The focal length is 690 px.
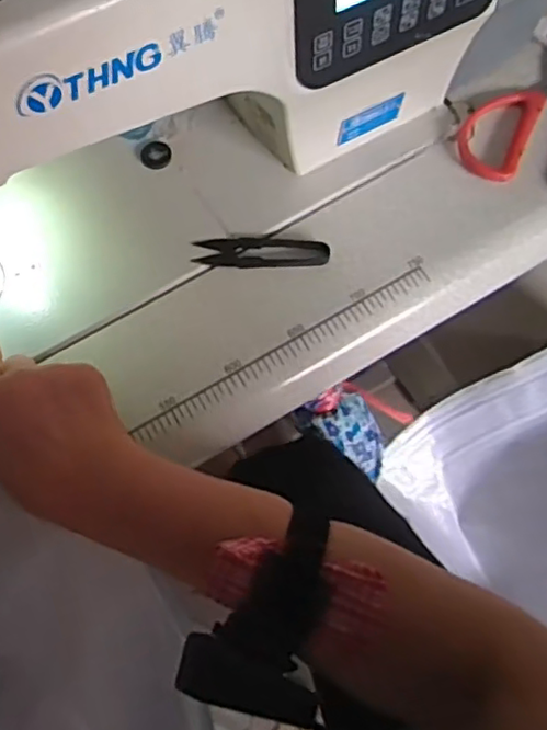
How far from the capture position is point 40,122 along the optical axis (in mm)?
348

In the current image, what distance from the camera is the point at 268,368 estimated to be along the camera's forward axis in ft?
1.595

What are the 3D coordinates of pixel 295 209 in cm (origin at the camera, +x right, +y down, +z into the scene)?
(1.7, -12.1, 53.6)

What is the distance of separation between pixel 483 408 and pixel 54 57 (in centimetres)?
59.7

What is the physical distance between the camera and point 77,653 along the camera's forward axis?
0.416 metres

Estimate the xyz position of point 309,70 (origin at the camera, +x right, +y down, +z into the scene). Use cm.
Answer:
(2.3, -18.2, 41.3)

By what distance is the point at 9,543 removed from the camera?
0.434 m

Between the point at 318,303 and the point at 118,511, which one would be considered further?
the point at 318,303

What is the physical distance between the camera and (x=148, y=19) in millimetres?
329

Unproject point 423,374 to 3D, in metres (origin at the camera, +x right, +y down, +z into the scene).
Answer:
(0.246, 0.008, 1.241)

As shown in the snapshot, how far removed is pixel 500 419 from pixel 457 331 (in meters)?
0.593

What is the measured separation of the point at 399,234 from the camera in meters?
0.527

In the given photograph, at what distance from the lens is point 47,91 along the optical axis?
33.2cm

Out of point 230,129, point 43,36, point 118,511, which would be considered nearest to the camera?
point 43,36

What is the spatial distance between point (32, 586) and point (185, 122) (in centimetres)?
36.8

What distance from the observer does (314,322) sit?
0.499 meters

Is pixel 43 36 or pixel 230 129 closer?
pixel 43 36

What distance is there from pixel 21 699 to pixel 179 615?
0.357 feet

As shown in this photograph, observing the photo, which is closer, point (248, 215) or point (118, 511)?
point (118, 511)

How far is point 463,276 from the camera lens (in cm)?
52.1

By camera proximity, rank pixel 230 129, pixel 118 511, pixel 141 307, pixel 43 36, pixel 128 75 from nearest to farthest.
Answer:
pixel 43 36
pixel 128 75
pixel 118 511
pixel 141 307
pixel 230 129

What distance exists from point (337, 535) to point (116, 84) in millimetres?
279

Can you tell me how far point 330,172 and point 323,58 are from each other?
14.1cm
